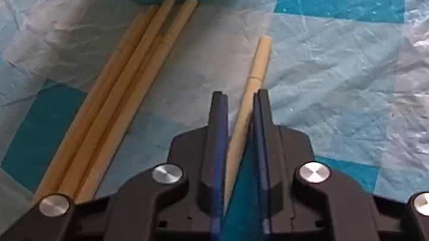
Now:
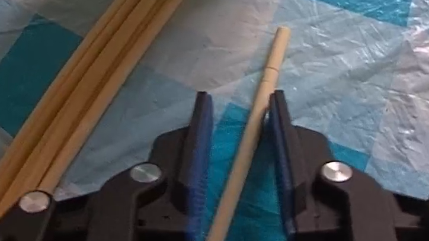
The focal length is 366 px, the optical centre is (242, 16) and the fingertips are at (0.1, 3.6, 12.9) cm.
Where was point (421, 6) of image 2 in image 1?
out of view
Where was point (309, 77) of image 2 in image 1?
[305, 95]
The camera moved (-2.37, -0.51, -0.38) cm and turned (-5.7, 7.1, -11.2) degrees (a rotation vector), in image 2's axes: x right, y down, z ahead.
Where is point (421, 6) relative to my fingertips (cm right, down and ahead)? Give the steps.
In image 1: out of view, so can't triangulate
Depth ≈ 14.9 cm
Right of the camera ≈ 8.0 cm
Down from the camera ≈ -0.5 cm
Offset = (right, down, depth) - fingertips = (8.0, -0.5, 14.9) - (0.1, 3.6, 12.9) = (7.9, -4.1, 2.0) cm
Between the fingers? no
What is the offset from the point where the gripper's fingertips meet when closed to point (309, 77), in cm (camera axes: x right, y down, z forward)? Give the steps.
In image 1: (305, 95)
Lens distortion: small
Corrected for the turn = (305, 95) rotated by (5.7, -7.1, 11.2) degrees = (246, 63)
Shift in x = 246 - 309 = -63 px
Pixels from centre = 246 - 242 = 4 px
Depth = (focal length × move right - pixels from centre × move ahead) / shift = (366 × (-2.37) - 4 × (-0.38)) / (-63) = (-867.42 - (-1.52)) / (-63) = -865.9 / (-63) = 13.7 cm
Right of the camera = (x - centre x) × depth / focal length = (309 - 242) × 13.7 / 366 = 2.5 cm
Down from the camera = (y - centre y) × depth / focal length = (77 - 16) × 13.7 / 366 = 2.3 cm
Offset = (right, down, depth) - fingertips = (2.5, 2.3, 13.7) - (0.1, 3.6, 12.9) = (2.4, -1.3, 0.8) cm
Between the fingers? maybe
